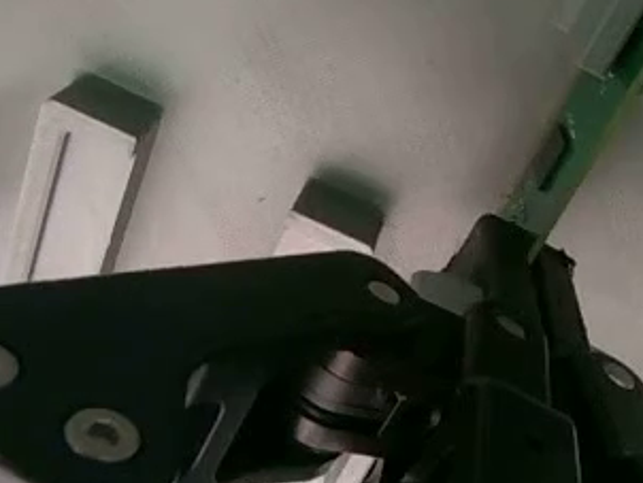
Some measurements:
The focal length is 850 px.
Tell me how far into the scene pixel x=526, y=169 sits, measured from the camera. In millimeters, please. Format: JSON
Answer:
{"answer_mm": 159}
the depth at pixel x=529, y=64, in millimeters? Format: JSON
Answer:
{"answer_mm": 152}
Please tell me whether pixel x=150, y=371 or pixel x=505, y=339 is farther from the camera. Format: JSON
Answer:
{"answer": "pixel x=505, y=339"}
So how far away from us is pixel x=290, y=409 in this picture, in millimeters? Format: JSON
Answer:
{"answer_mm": 112}
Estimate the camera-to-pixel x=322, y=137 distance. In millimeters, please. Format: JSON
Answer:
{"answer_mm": 166}
